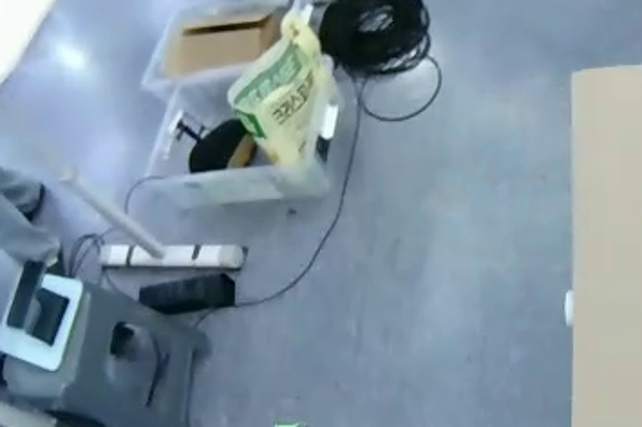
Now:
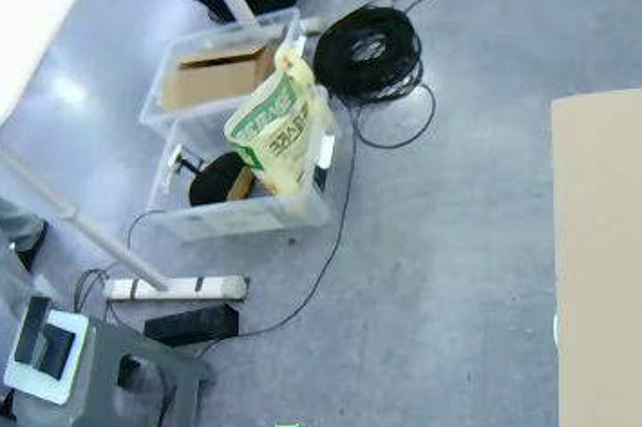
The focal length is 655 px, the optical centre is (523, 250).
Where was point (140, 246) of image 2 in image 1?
[137, 212]
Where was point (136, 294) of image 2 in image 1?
[132, 260]
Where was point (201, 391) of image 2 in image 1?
[195, 361]
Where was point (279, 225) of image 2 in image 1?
[279, 194]
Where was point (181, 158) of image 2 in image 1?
[182, 124]
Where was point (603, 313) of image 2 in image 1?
[620, 293]
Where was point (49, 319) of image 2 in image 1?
[43, 283]
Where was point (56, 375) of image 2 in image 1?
[49, 341]
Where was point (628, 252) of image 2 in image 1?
out of view
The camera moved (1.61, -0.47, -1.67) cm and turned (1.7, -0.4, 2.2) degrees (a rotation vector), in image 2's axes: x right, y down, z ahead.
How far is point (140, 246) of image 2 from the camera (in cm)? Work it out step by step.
Match in image 1: (137, 212)
Lens distortion: too large to triangulate
Estimated depth: about 184.4 cm
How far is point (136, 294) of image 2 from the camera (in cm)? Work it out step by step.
Match in image 1: (132, 260)
Lens distortion: too large to triangulate
Estimated depth: about 180.9 cm
